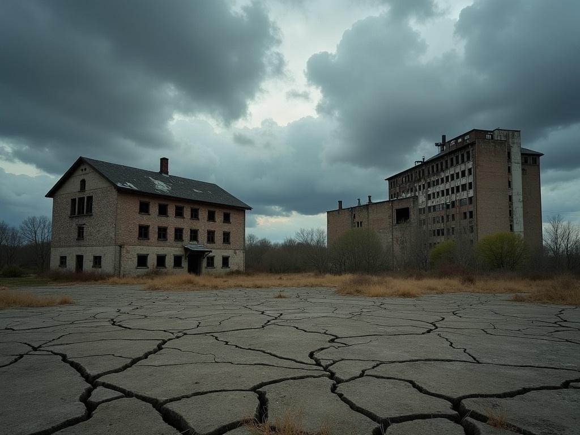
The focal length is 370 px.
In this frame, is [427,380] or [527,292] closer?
[427,380]

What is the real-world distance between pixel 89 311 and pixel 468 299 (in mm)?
11882

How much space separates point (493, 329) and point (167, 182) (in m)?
33.9

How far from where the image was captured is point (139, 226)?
30844 mm

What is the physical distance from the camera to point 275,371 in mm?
3887

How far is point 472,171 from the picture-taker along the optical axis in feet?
172

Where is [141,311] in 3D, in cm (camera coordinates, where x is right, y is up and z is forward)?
(-370, -234, 923)

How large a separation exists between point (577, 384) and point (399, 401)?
6.37 feet

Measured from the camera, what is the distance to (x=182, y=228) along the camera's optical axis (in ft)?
113

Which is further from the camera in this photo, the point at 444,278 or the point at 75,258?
the point at 75,258

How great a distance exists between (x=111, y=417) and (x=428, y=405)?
2472 mm

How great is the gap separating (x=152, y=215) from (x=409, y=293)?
24.6m

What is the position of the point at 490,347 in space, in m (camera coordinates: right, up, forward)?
(2.77, -1.80, 5.10)

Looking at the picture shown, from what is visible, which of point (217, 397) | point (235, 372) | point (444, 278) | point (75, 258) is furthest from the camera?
point (75, 258)

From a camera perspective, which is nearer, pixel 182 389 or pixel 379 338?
pixel 182 389

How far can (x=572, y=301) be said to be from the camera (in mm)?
11414

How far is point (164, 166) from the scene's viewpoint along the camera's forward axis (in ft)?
126

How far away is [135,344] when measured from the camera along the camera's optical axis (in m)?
5.20

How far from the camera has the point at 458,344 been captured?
5.27 meters

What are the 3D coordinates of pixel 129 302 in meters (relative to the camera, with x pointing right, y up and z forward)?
(-5.09, -2.69, 11.74)

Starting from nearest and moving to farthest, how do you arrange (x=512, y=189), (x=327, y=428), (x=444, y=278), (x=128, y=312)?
(x=327, y=428)
(x=128, y=312)
(x=444, y=278)
(x=512, y=189)

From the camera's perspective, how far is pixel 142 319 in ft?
25.5

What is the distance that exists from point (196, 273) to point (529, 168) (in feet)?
178
